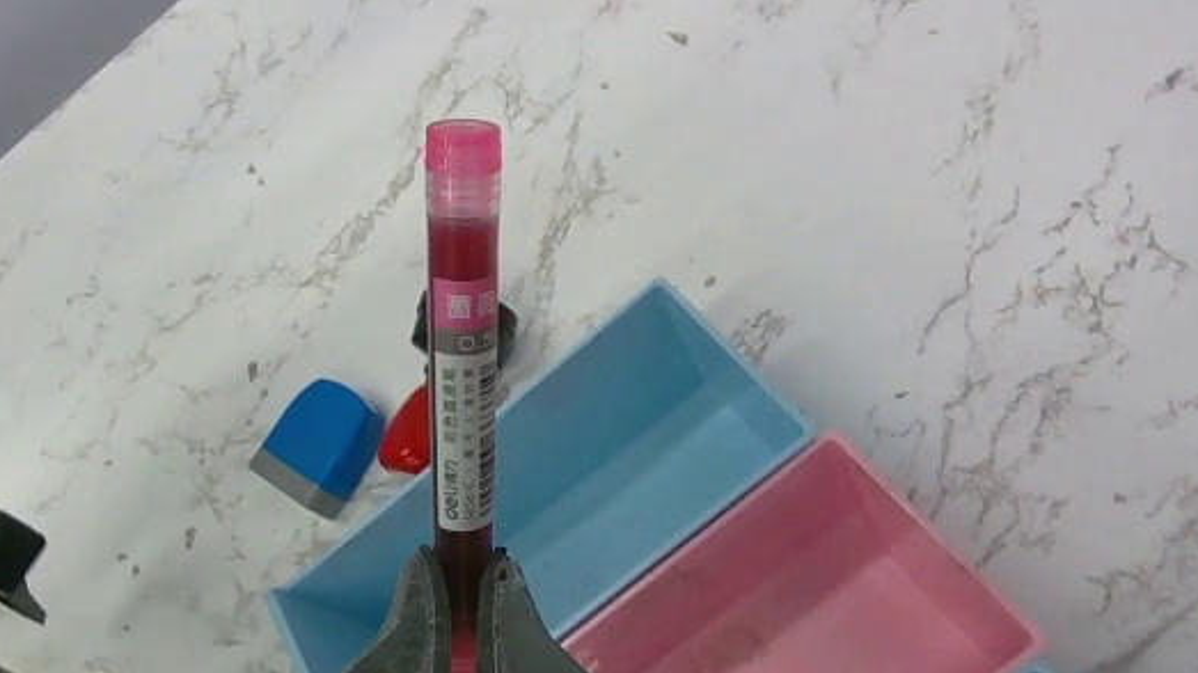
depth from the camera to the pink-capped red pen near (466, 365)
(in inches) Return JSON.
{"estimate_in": 4.6}

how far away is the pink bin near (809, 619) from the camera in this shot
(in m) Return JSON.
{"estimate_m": 0.294}

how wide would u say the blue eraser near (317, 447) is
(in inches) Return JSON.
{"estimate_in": 1.8}

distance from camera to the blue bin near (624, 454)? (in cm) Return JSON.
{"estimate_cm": 34.1}

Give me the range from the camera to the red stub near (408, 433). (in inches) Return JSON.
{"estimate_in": 13.8}

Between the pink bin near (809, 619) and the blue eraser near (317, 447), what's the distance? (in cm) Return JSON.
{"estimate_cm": 20.4}

